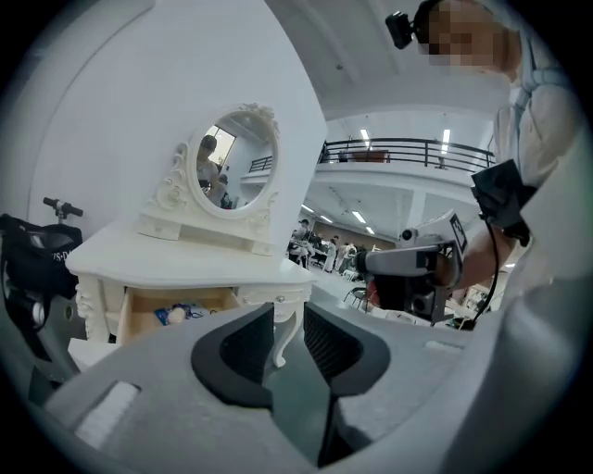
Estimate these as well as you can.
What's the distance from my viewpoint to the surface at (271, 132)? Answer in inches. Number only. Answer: 29.0
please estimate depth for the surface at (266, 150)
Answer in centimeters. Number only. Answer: 81.8
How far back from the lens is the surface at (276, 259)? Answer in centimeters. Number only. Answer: 85.7
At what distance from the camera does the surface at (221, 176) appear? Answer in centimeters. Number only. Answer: 67.0
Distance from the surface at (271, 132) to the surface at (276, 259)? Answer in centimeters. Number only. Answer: 79.0
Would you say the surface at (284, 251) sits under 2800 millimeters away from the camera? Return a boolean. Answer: true
